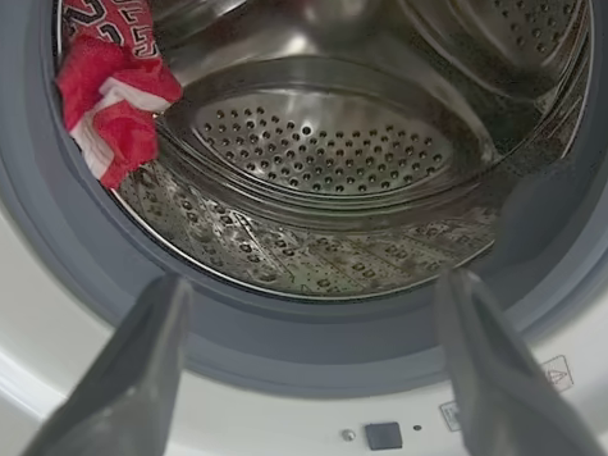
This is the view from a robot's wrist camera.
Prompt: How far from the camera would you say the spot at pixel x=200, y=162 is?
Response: 75.9 cm

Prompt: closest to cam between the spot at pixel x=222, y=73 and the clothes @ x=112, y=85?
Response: the clothes @ x=112, y=85

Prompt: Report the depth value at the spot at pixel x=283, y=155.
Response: 75.3 cm

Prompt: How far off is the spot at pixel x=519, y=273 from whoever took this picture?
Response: 37.1 cm

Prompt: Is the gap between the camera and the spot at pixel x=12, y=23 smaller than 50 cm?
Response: yes

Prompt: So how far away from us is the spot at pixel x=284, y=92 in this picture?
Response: 71.7 cm

